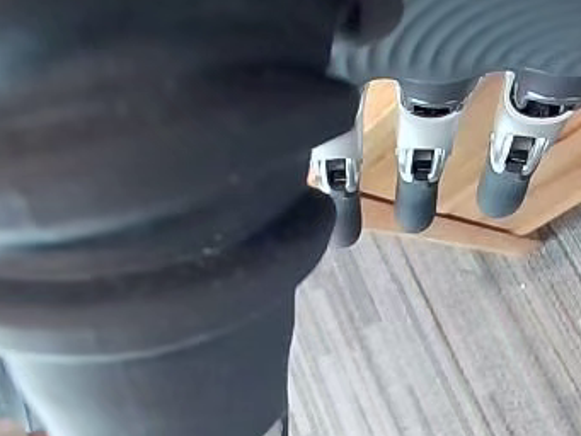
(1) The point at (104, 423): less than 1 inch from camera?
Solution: No
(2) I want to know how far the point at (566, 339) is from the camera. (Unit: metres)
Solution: 0.541 metres
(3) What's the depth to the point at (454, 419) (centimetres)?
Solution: 62.5 centimetres
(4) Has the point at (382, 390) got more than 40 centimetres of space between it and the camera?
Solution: Yes
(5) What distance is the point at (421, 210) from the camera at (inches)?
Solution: 7.0 inches
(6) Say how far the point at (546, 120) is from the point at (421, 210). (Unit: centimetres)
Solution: 6.3 centimetres
